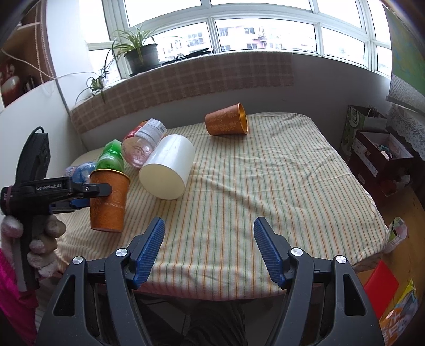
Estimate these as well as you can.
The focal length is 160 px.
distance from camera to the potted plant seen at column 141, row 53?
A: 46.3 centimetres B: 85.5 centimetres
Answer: A
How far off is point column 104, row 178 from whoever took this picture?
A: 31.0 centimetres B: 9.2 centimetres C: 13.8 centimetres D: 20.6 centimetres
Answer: D
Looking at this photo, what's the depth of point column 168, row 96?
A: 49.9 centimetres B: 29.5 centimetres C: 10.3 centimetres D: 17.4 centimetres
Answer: A
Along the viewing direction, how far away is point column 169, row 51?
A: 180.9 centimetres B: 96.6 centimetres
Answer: B
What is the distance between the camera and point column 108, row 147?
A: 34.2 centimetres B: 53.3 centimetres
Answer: A
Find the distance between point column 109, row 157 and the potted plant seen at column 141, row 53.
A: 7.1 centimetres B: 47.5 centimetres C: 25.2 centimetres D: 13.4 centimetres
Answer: B
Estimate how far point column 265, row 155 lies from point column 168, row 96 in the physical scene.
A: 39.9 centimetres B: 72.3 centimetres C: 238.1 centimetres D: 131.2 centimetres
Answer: A
